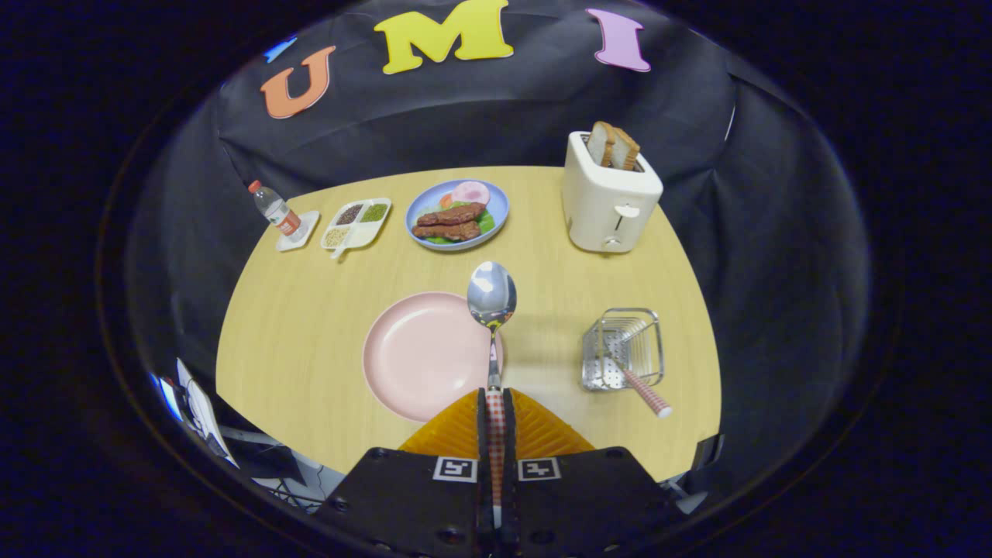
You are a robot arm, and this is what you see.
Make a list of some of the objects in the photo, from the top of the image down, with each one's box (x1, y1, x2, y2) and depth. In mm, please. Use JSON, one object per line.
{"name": "bread slice", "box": [587, 121, 616, 167], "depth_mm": 329}
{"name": "bread slice", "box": [611, 128, 640, 170], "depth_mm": 316}
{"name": "white toaster", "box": [562, 131, 663, 253], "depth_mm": 325}
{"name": "blue plate", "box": [405, 178, 509, 251], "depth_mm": 482}
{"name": "white divided dish", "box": [321, 198, 391, 250], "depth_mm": 451}
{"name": "brown grilled meat", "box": [417, 202, 486, 226], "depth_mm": 431}
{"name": "brown grilled meat", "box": [412, 221, 481, 241], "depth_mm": 416}
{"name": "pink plate", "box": [363, 292, 490, 422], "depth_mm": 332}
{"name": "metal wire basket", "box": [581, 308, 663, 391], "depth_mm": 337}

